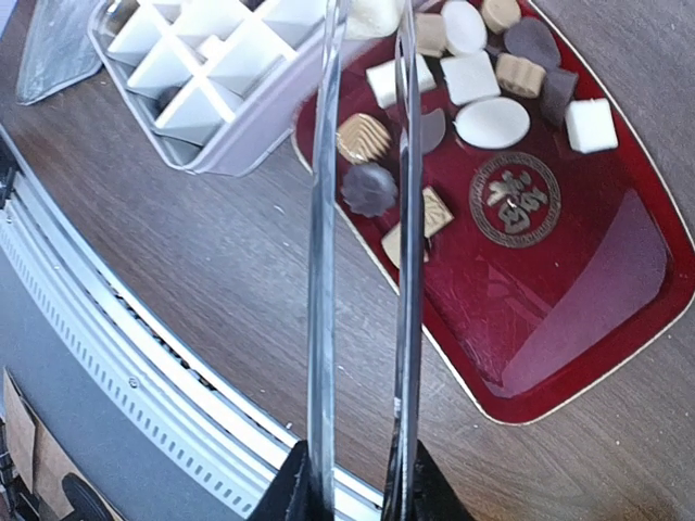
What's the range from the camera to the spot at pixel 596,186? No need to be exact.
0.18 metres
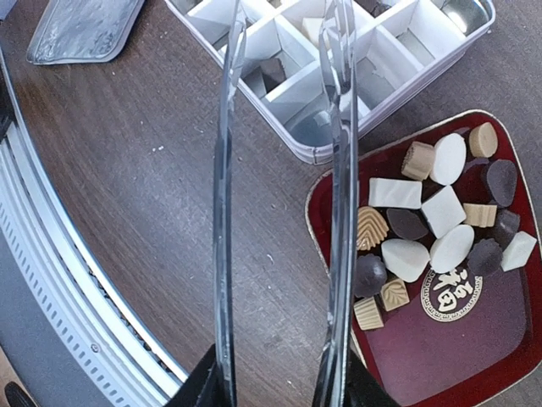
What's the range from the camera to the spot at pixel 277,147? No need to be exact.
0.21 metres
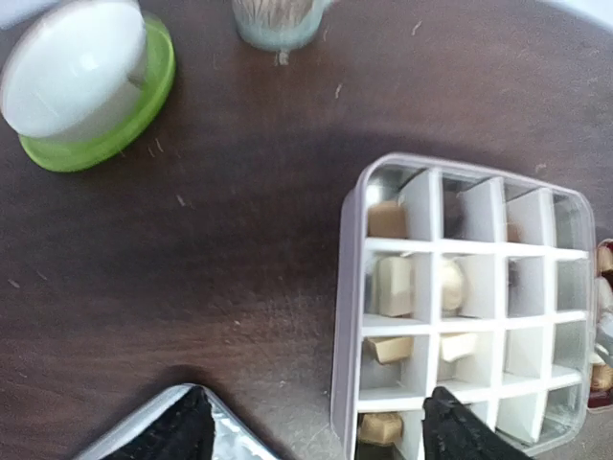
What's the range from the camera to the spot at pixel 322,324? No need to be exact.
0.20 metres
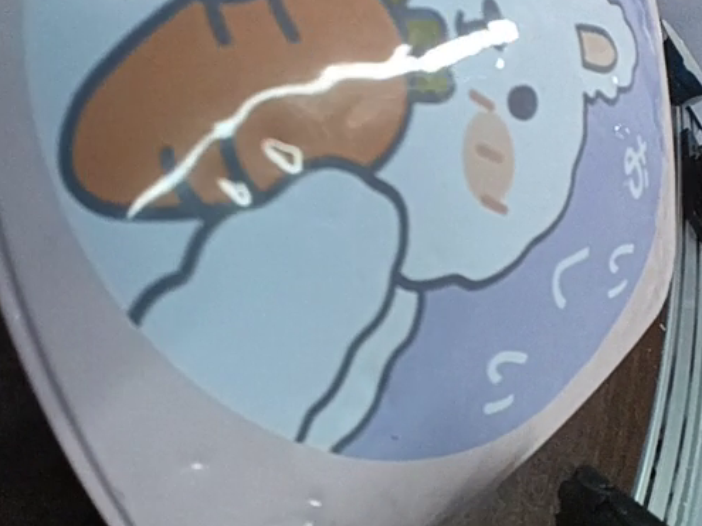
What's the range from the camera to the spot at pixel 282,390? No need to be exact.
0.07 metres
